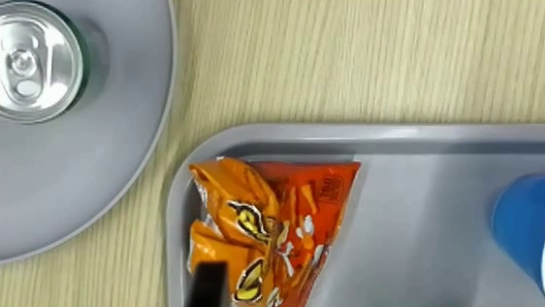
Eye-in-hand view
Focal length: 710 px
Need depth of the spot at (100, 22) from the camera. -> 42.6 centimeters or so.
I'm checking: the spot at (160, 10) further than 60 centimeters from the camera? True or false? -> False
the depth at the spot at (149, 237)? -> It's about 44.7 centimeters away.
